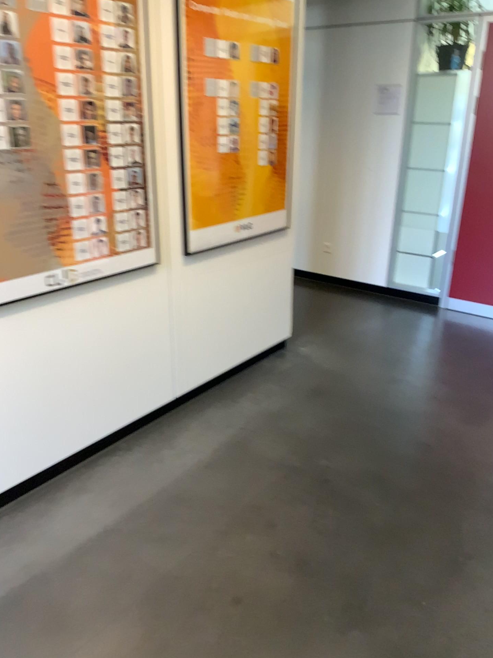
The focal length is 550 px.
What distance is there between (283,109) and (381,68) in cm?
177

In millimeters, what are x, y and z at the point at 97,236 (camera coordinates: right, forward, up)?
(-615, 2266, 381)

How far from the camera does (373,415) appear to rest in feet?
9.87

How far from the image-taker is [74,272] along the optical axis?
2.22m

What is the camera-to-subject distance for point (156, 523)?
7.18ft

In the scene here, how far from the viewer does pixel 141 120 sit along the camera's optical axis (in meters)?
2.31

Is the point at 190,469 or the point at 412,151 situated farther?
the point at 412,151

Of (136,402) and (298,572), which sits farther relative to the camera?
(136,402)

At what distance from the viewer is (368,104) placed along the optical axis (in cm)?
452

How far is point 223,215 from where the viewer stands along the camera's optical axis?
9.45ft

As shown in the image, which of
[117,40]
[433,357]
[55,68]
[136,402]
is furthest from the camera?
[433,357]

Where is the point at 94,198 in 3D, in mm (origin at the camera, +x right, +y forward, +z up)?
(-611, 2210, 528)

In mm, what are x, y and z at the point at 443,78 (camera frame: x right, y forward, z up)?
(1535, 4267, 1947)

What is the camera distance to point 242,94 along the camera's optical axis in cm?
276

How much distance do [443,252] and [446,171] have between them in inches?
25.2

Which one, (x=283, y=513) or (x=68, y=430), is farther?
(x=68, y=430)

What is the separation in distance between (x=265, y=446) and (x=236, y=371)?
2.61 feet

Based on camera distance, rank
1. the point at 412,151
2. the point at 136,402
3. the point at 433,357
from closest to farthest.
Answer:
the point at 136,402 < the point at 433,357 < the point at 412,151

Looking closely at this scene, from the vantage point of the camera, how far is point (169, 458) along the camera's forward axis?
2.60 metres

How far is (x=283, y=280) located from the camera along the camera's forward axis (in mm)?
3550

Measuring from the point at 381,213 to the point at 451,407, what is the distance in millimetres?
2154

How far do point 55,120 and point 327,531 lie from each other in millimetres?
1854

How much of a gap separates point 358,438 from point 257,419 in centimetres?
53
